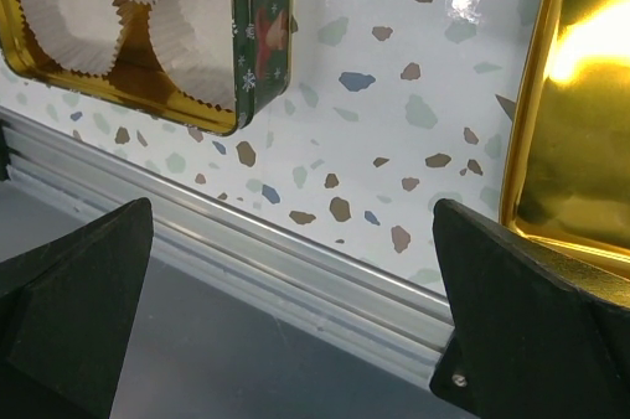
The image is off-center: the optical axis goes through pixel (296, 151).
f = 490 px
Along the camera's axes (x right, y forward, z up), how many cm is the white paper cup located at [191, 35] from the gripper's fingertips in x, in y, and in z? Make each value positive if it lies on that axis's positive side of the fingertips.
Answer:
-5.7, 12.3, 8.3
